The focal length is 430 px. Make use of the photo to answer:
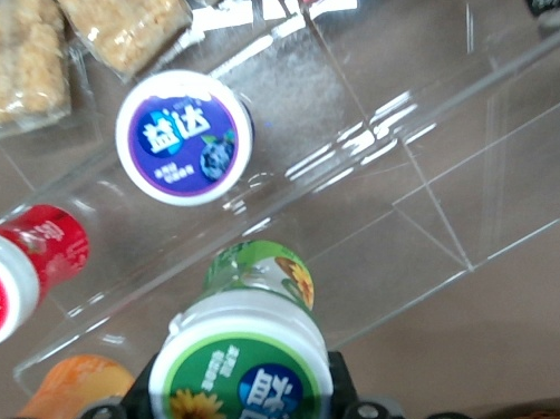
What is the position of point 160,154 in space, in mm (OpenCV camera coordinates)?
(-49, -23, 177)

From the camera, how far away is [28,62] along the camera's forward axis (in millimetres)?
284

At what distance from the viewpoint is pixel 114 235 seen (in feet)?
1.177

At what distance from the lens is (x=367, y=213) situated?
20.9 cm

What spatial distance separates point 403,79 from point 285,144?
0.339 feet

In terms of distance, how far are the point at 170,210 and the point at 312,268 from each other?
17.8 cm

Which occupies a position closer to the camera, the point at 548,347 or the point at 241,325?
the point at 241,325

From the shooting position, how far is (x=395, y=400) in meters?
0.388

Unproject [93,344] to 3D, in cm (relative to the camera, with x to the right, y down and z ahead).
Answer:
(-9.7, 7.1, 22.0)

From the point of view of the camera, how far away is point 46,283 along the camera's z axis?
217 mm

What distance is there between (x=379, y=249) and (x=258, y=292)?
96 millimetres

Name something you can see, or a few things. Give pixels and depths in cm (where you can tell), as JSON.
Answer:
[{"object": "clear display rack", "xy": [407, 165]}, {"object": "green gum", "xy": [244, 382], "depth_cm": 12.0}]

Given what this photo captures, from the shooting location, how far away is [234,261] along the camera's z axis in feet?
0.602

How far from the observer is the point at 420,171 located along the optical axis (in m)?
0.206

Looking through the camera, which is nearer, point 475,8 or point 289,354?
point 289,354

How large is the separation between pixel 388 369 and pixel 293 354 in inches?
11.77

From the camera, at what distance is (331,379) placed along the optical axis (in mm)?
123

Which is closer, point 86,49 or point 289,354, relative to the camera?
point 289,354
